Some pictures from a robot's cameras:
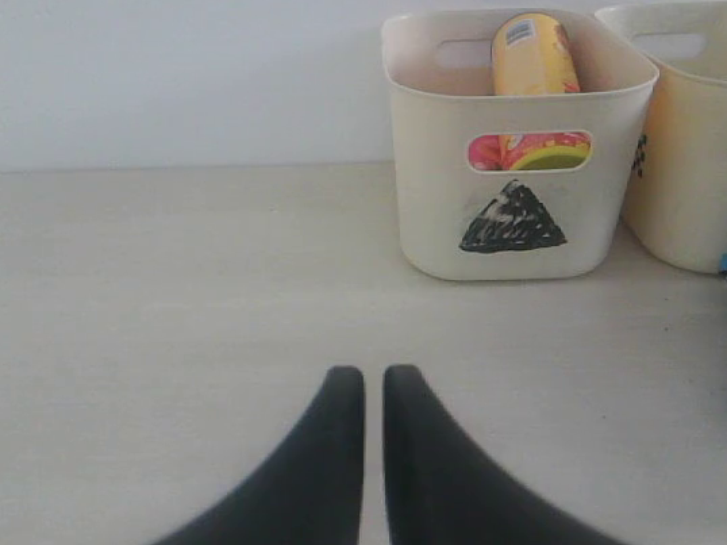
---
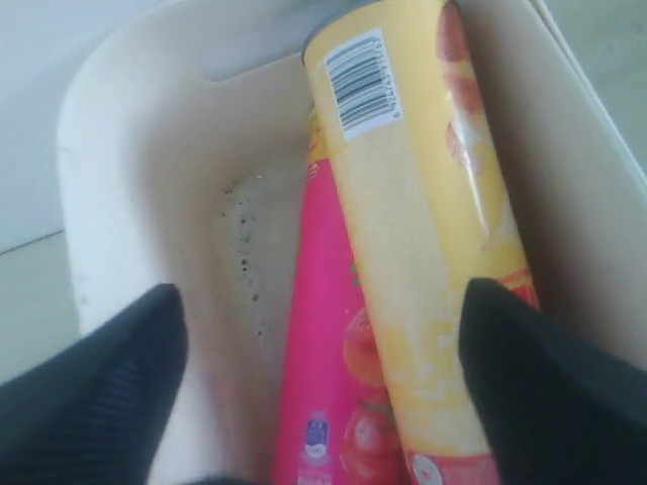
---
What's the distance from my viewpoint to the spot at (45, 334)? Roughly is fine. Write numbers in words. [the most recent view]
thirty-five centimetres
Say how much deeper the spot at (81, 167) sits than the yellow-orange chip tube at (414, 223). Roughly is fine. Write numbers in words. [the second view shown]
three centimetres
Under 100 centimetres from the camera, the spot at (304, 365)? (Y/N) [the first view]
Y
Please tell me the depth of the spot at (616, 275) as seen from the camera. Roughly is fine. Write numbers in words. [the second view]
sixteen centimetres
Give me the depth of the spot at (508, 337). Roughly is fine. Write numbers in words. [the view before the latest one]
forty-four centimetres
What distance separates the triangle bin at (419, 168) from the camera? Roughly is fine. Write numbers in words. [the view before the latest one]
forty-four centimetres
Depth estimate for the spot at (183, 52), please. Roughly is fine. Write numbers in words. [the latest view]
twenty-two centimetres
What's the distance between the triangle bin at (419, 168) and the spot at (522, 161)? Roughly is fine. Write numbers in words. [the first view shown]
seven centimetres
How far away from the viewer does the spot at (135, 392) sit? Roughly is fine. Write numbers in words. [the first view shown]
forty-two centimetres
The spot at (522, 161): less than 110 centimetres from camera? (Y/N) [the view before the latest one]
Y
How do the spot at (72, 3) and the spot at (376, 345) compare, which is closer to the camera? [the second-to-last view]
the spot at (376, 345)
